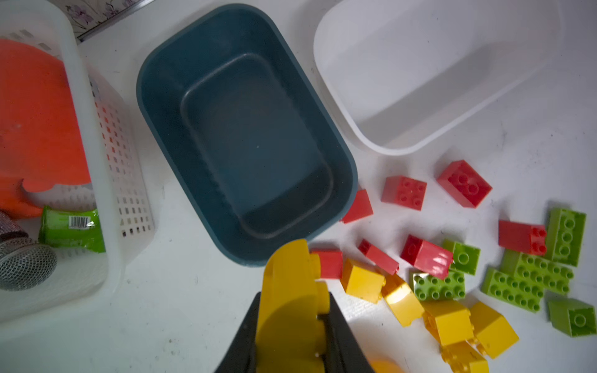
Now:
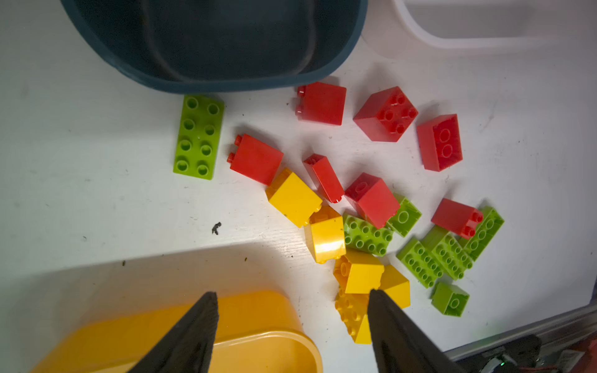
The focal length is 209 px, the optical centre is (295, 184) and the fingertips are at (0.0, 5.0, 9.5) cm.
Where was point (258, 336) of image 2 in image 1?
out of view
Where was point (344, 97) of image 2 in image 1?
[367, 195]
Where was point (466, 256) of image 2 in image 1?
[560, 266]
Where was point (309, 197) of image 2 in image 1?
[373, 278]
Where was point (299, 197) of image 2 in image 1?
[366, 281]
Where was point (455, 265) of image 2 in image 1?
[551, 280]
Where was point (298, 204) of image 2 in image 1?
[367, 286]
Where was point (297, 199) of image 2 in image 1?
[365, 283]
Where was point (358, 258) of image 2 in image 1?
[439, 309]
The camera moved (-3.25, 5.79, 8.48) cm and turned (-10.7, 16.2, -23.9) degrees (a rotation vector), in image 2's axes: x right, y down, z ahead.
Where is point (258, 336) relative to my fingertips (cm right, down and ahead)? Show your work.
Same point in image 1: out of view, so can't triangulate
Depth by eye ≈ 16.0 cm
Right of the camera ≈ -2.8 cm
Down from the camera ≈ 11.0 cm
Offset = (right, down, depth) - fingertips = (-2.8, 11.0, 16.0) - (0.0, 5.0, 9.5) = (-2.8, 6.0, 6.5) cm
If I closed now, would that point be between the fingertips? no
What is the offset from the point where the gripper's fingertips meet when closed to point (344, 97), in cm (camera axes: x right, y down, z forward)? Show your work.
Same point in image 1: (367, 195)
Lens distortion: small, but non-square pixels can throw off triangulation
Depth by eye ≈ 19.2 cm
Right of the camera ≈ 4.5 cm
Down from the camera ≈ -7.4 cm
Offset = (right, down, depth) - fingertips = (4.5, -7.4, 19.2) - (0.0, 5.0, 9.5) = (4.5, -12.4, 9.7) cm
If I closed now, would that point be between the fingertips? no
